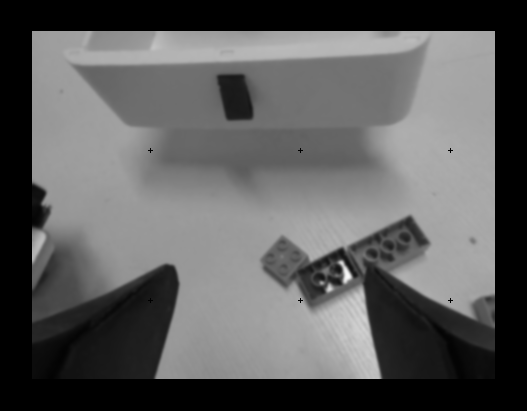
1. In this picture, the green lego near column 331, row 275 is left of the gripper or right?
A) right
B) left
A
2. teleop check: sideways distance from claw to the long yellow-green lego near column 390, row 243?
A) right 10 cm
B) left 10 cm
A
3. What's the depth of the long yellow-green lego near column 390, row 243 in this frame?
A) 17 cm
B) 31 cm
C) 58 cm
B
